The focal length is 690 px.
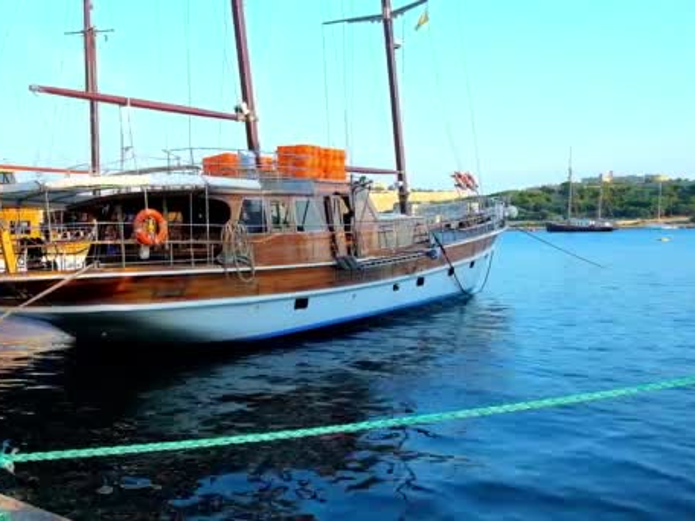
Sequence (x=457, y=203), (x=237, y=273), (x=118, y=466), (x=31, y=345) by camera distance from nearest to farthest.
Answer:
(x=118, y=466) < (x=237, y=273) < (x=31, y=345) < (x=457, y=203)

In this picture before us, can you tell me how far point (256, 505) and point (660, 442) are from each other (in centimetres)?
549

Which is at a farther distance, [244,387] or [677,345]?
[677,345]

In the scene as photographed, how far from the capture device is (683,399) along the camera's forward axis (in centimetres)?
1127

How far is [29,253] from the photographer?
15.3 meters

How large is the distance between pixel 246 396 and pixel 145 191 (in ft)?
15.4

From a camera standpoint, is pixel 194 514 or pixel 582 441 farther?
pixel 582 441

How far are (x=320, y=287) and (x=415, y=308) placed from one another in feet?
21.4

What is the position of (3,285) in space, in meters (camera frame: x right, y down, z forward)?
(-6.13, 0.45, 12.22)

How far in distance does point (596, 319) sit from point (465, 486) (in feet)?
49.5

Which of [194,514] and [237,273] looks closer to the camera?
[194,514]

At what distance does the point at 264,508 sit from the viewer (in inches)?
283

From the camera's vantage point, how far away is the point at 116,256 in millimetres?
14541

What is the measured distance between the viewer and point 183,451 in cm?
887

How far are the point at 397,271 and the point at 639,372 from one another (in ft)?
25.4

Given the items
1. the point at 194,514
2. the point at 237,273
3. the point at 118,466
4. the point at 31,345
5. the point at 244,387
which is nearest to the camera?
the point at 194,514

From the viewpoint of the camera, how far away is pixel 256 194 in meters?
15.7

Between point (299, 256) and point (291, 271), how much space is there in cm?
47

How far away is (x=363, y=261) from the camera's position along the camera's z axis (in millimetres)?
17596

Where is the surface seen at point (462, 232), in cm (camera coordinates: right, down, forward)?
(396, -97, 2363)

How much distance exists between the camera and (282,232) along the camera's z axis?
1601 cm

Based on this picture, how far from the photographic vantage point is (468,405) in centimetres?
1102

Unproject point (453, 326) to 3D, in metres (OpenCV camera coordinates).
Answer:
(3.07, 1.92, 19.89)
